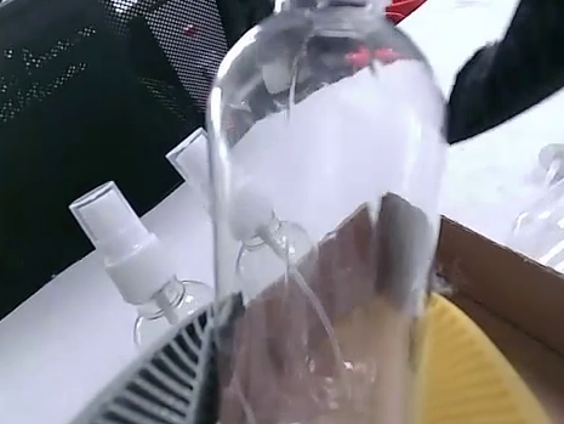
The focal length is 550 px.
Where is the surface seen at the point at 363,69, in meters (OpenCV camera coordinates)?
(0.014, -0.024, 0.093)

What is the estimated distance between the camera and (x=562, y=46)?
0.074 m

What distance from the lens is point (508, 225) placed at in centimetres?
31.8

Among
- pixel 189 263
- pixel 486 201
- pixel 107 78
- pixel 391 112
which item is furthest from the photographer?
pixel 107 78

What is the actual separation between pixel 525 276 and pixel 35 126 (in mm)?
481

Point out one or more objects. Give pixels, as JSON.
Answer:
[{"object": "clear bottle", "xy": [324, 152]}]

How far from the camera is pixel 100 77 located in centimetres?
55.7

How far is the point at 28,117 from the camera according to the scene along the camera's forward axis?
1.755ft

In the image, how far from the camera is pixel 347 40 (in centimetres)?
9.3

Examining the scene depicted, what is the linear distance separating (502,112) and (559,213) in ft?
0.832

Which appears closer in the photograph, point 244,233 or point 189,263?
point 244,233

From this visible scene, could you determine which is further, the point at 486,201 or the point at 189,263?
the point at 189,263

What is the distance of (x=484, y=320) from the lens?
0.267 meters

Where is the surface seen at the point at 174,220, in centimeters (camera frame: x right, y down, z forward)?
(-9.7, 0.8, 49.2)

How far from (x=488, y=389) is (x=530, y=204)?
0.850 feet

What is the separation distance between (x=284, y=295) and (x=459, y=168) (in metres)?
0.311

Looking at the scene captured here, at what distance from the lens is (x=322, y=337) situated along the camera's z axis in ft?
0.333

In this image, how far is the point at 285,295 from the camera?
0.101m
